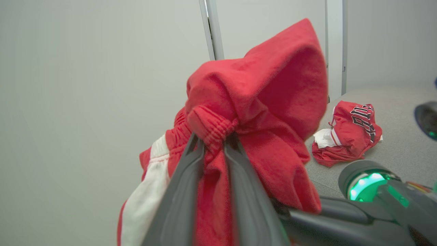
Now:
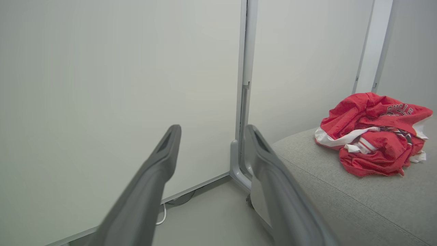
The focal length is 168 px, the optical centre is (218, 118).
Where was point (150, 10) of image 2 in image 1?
[126, 58]
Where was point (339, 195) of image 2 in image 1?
[315, 186]
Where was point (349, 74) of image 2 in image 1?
hidden
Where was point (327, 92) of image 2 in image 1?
hidden
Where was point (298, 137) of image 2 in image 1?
hidden
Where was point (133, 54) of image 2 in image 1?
[119, 100]
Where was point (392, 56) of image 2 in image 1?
[353, 41]
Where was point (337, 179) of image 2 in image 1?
[312, 172]
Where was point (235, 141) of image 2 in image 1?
hidden
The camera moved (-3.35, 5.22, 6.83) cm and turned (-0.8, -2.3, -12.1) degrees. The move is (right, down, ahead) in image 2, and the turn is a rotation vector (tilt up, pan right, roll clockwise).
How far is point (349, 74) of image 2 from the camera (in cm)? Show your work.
In image 1: hidden, so can't triangulate
Depth by eye: about 119.2 cm
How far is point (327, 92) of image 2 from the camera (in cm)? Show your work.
In image 1: hidden, so can't triangulate
Depth by eye: about 110.8 cm
